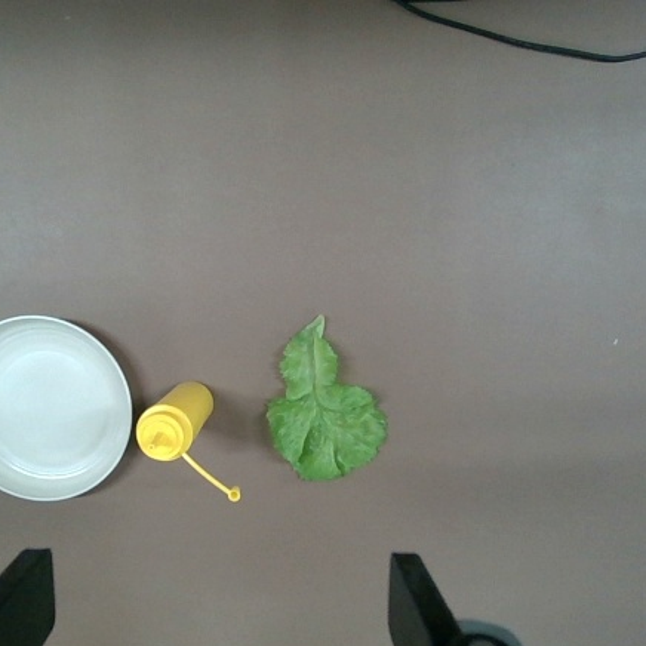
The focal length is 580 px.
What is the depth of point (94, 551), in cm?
64.3
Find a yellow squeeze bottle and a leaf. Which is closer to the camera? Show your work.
Yellow squeeze bottle: pixel (169, 425), depth ≈ 46.2 cm
Leaf: pixel (328, 423), depth ≈ 59.0 cm
Comparison: 46.2 < 59.0
Closer to the camera: yellow squeeze bottle
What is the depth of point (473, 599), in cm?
62.7
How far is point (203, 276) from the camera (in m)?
0.60
